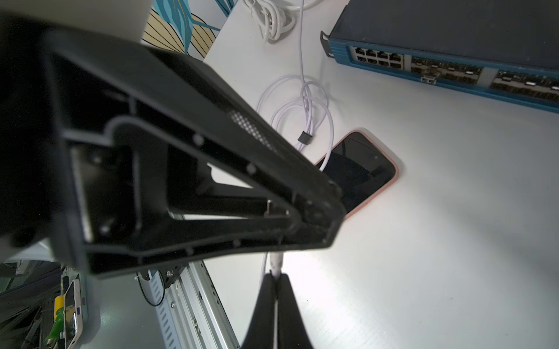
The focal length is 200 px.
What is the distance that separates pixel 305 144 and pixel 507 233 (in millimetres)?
208

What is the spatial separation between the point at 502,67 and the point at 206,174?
236 millimetres

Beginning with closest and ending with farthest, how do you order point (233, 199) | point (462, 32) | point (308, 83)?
point (233, 199), point (462, 32), point (308, 83)

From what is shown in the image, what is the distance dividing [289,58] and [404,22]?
17.8 centimetres

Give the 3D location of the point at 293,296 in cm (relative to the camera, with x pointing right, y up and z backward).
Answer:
(0.7, -4.7, -7.8)

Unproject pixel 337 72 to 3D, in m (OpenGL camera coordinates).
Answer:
(0.089, 0.134, -0.283)

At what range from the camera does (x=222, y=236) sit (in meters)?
0.063

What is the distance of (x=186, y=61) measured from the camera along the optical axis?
7.1 cm

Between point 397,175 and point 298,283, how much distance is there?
0.551 feet

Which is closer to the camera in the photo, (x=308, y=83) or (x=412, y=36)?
(x=412, y=36)

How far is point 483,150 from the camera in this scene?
0.182 meters

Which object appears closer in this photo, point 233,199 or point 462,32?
point 233,199

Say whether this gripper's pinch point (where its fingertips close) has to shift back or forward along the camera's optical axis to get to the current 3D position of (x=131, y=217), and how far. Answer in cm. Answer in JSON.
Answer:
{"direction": "back", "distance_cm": 3.2}

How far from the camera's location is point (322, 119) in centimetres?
28.1

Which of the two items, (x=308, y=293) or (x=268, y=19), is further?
(x=268, y=19)

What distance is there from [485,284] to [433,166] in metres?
0.101

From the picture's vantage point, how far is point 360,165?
23.0 cm

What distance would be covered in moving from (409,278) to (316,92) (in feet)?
0.797

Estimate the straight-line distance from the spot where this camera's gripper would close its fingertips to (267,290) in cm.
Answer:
1.6

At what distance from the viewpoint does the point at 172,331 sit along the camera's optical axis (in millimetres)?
350

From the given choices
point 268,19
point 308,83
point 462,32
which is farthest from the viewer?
point 268,19

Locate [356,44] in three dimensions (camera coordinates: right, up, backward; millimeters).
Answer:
(96, 140, -230)

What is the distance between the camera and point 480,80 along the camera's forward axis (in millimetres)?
181

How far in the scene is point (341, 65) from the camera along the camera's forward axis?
0.281 metres

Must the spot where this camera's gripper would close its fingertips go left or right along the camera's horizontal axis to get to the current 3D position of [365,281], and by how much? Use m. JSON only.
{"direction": "right", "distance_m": 0.097}

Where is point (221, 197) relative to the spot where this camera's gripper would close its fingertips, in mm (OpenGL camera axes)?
(-25, 40, 6)

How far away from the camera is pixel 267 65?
0.364 meters
